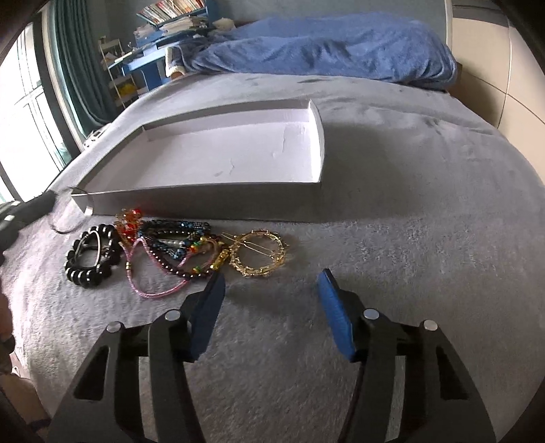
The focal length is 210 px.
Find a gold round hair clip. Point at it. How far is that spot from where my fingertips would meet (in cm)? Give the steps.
Where the fingertips would meet: pixel (271, 281), depth ≈ 12.9 cm
Gold round hair clip: pixel (241, 240), depth ≈ 14.7 cm
Ahead = object depth - fingertip depth = 14.7 - 12.9 = 1.8 cm
Right of the fingertips ≈ -2.1 cm
Down from the fingertips ≈ -2.4 cm
Total distance = √(ahead² + right² + down²) = √(1.8² + (-2.1)² + (-2.4)²) = 3.7 cm
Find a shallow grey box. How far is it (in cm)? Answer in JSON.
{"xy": [250, 160], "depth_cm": 21.6}
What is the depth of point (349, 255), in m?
0.131
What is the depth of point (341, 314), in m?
0.076
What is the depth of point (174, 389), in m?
0.040
